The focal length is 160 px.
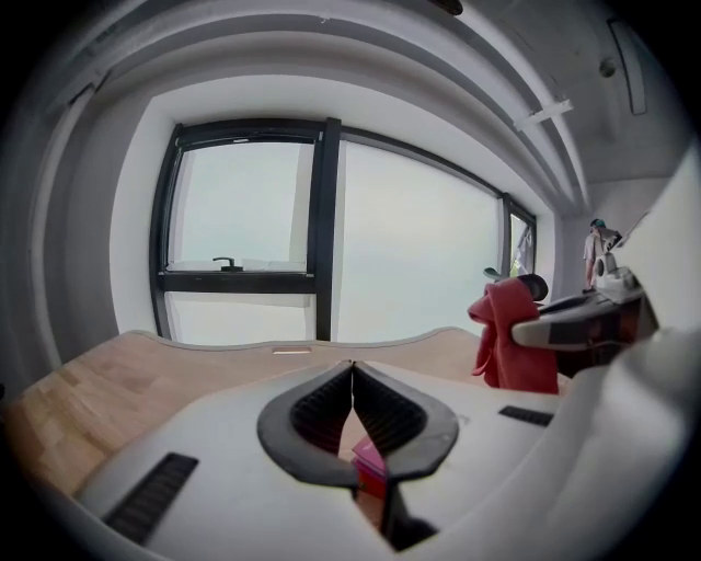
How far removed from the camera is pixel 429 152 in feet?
2.900

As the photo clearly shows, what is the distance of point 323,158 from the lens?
0.701m

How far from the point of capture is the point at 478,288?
3.743 ft

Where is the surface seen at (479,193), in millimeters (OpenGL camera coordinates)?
(1061, 709, -1072)

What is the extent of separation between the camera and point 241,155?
2.137ft

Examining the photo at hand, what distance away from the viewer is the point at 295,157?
730 mm

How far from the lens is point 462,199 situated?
1032 millimetres

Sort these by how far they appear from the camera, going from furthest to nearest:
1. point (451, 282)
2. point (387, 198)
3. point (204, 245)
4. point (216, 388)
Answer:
point (451, 282), point (387, 198), point (204, 245), point (216, 388)

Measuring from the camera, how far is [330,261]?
0.770 m

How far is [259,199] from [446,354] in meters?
1.030

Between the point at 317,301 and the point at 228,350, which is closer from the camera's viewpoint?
the point at 228,350

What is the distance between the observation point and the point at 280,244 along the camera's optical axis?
0.799 meters

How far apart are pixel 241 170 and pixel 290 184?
0.917ft

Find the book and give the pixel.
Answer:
[369,466]

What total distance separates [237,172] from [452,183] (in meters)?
1.382

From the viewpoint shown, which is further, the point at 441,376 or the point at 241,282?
the point at 241,282

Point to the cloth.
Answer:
(512,350)

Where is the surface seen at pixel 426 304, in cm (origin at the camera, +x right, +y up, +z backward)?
(50.3, -16.5, -103.1)

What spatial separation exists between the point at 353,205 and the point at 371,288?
47.8 centimetres
